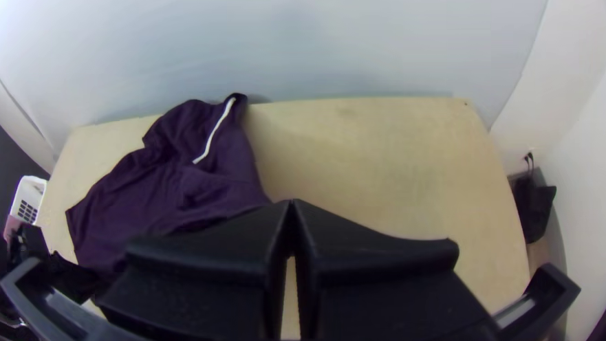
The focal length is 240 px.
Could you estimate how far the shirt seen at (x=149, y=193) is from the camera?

Approximately 36.6 cm.

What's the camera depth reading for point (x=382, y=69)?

46.1 cm, roughly.

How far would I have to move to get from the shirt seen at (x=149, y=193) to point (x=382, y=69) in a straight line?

approx 53.5 cm

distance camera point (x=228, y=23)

That's 35.7 cm.

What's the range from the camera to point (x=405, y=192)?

About 35.2 cm.

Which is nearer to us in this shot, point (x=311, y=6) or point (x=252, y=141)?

Point (x=311, y=6), by the look of it.

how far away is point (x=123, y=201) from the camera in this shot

I'd estimate 36.1 cm.

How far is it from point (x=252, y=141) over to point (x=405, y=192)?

It comes to 28.3 cm.

